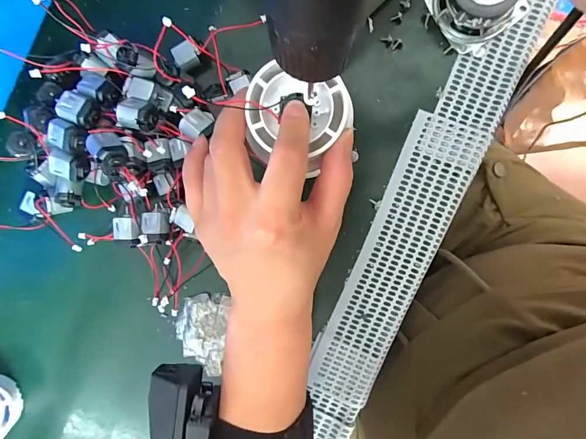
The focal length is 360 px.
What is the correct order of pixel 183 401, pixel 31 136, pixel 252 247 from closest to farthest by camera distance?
pixel 252 247
pixel 183 401
pixel 31 136

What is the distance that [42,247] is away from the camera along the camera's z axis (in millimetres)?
293

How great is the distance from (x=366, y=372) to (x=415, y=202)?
0.135 metres

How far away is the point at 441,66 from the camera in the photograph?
261mm

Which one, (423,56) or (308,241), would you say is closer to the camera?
(308,241)

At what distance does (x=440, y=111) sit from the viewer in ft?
0.861

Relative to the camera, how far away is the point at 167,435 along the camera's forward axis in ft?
0.717

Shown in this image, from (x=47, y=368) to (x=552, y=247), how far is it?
45.2 centimetres

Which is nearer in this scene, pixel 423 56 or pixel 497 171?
pixel 423 56

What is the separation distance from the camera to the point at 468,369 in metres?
0.266

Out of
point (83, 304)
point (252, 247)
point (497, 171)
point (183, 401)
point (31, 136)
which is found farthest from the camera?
point (497, 171)

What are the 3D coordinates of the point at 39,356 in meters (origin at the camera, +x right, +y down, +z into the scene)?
(-0.218, 0.118, 0.311)

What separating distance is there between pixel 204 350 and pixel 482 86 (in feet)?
0.952

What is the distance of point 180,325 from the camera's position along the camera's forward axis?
29.5 cm

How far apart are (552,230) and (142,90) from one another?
374 millimetres

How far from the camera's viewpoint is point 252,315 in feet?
0.693

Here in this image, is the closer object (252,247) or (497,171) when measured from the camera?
(252,247)

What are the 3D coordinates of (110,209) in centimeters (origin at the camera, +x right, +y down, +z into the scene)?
(-14.5, -0.8, 28.7)

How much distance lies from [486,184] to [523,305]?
0.128 meters

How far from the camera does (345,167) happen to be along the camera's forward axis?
0.195 m

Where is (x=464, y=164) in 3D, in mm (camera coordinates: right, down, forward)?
(123, -39, 260)

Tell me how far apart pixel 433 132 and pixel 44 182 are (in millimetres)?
292

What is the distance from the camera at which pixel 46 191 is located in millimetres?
269
